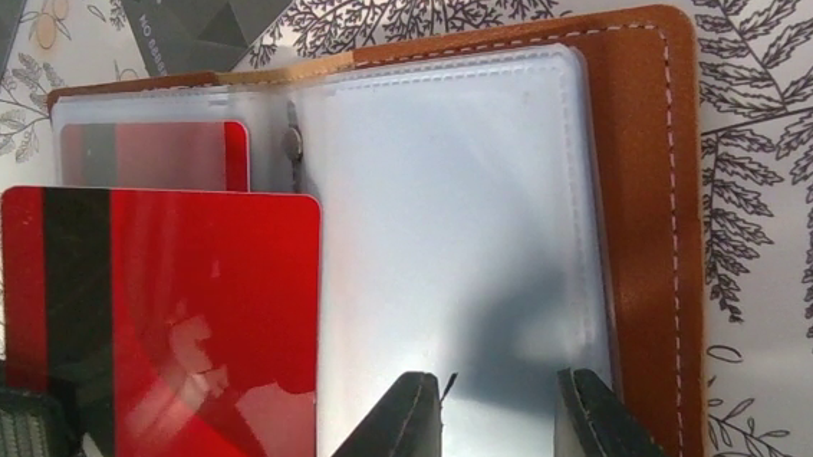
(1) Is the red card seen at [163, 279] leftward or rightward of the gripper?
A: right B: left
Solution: B
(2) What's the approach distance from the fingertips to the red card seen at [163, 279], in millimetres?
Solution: 18 millimetres.
